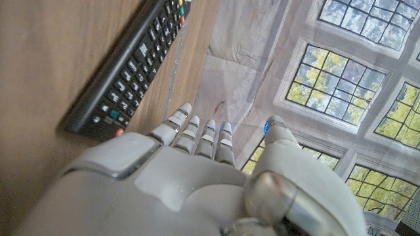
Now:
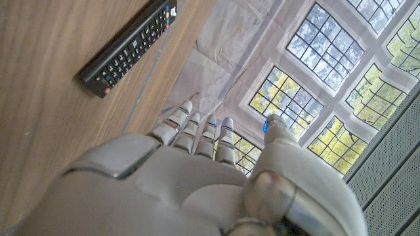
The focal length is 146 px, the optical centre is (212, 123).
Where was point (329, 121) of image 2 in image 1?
[398, 91]
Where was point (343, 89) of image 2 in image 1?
[410, 45]
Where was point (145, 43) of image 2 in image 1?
[159, 48]
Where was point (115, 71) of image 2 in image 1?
[123, 100]
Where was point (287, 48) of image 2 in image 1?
[319, 18]
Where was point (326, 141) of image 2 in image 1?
[400, 118]
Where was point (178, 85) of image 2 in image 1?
[199, 99]
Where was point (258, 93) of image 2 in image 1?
[294, 82]
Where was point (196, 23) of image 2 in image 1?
[207, 23]
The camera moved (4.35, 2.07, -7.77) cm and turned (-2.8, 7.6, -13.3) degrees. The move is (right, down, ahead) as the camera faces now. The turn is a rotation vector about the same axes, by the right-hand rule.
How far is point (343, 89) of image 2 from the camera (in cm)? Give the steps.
Same point in image 1: (410, 45)
Lens distortion: small, but non-square pixels can throw off triangulation
Depth by eye ~ 58.9 cm
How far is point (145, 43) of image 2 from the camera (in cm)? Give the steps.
Same point in image 1: (159, 48)
Lens distortion: small, but non-square pixels can throw off triangulation
Depth by eye ~ 19.9 cm
